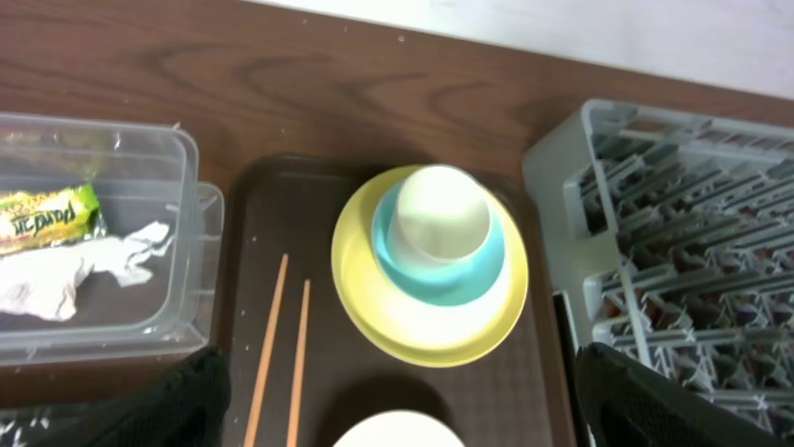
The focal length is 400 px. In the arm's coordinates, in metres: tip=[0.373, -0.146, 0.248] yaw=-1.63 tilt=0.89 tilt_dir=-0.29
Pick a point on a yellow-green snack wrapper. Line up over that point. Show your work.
Yellow-green snack wrapper: pixel (47, 219)
Spot straight below the gripper: (309, 384)
Error right in the picture ≈ -0.204 m
Error up in the picture ≈ 0.110 m
Picture right, in the arm's axes = (cos(yaw), sin(yaw)) = (cos(-1.63), sin(-1.63)) = (-0.059, -0.998)
Picture up, in the arm's axes = (-sin(yaw), cos(yaw)) = (0.998, -0.059)
Move = error right * picture right + error up * picture up = -0.204 * (-0.059, -0.998) + 0.110 * (0.998, -0.059) = (0.122, 0.197) m
Target = tip + move = (0.373, -0.146) + (0.122, 0.197) = (0.495, 0.051) m
Distance to move = sqrt(0.122^2 + 0.197^2) = 0.232 m
Already lined up (within 0.02 m)? 0.232 >= 0.02, so no
